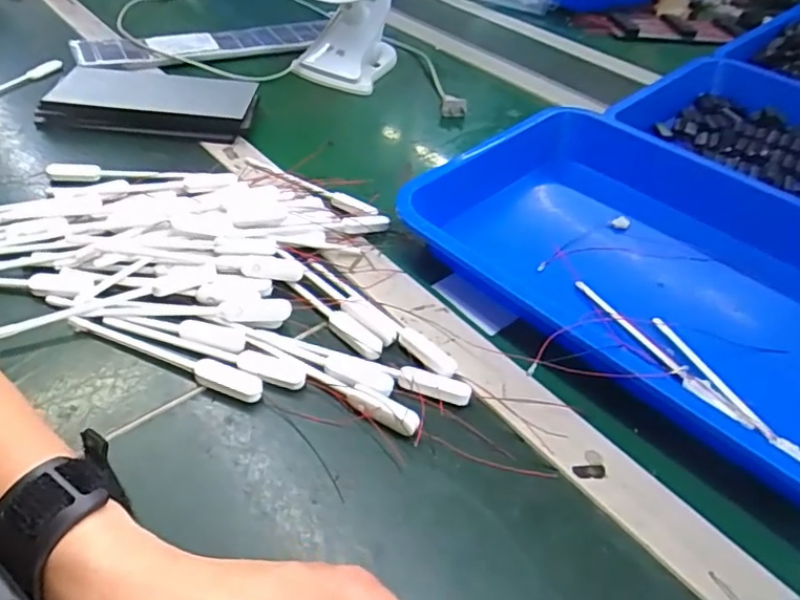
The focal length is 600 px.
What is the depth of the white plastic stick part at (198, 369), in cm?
38.4
